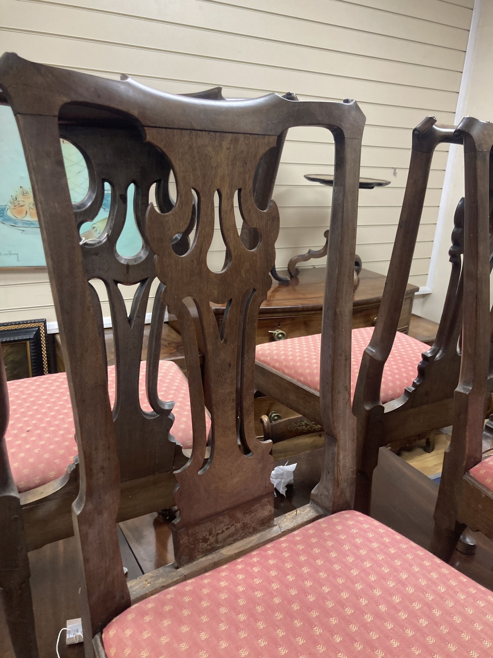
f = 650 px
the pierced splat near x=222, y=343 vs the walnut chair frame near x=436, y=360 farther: the walnut chair frame
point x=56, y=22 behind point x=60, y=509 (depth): 27.1 inches
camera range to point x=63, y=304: 26.0 inches
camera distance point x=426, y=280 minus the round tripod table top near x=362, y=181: 30.0 inches
